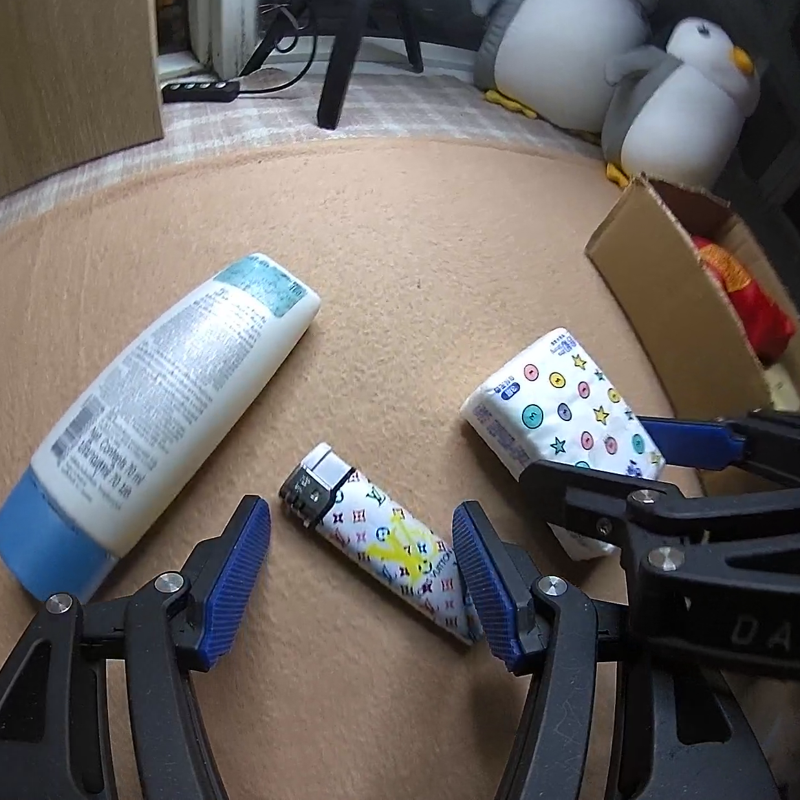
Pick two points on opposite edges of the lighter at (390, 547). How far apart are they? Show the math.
True size: about 2.3 cm
Edge pixels: (368, 574), (415, 517)
Apparent size = sqrt((415 - 368)^2 + (574 - 517)^2) = 74 px
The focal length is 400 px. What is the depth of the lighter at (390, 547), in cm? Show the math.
Depth = focal length * true size / apparent size = 400 * 2.3 / 74 = 12.4 cm
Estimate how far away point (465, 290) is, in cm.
17.3
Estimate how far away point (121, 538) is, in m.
0.10
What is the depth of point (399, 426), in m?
0.14
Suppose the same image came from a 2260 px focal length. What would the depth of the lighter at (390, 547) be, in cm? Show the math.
Depth = focal length * true size / apparent size = 2260 * 2.3 / 74 = 70.2 cm
